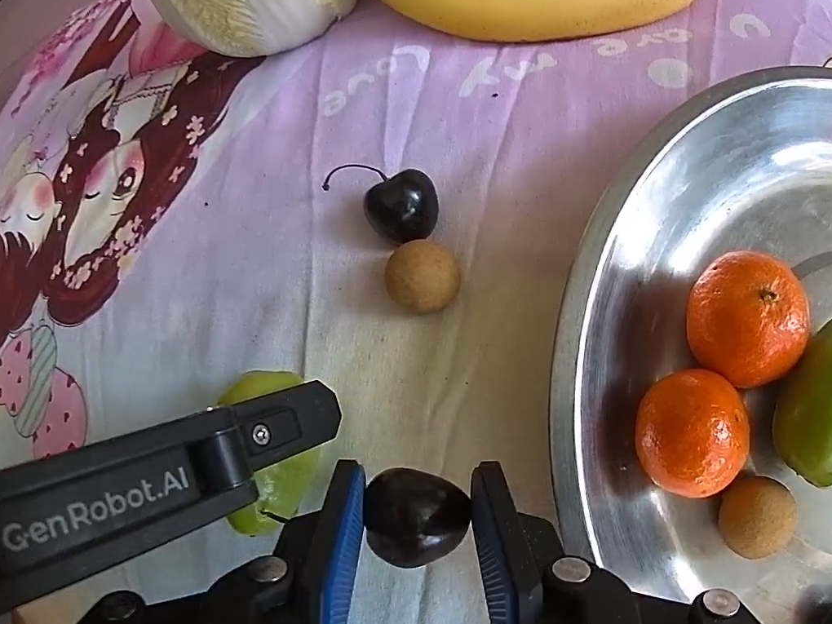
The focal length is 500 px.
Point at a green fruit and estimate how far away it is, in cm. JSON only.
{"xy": [831, 409], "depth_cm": 10.3}
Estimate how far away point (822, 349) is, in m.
0.112
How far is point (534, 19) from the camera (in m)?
0.183
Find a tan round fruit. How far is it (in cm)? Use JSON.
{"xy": [423, 277], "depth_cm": 17.0}
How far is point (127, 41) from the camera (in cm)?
32.0
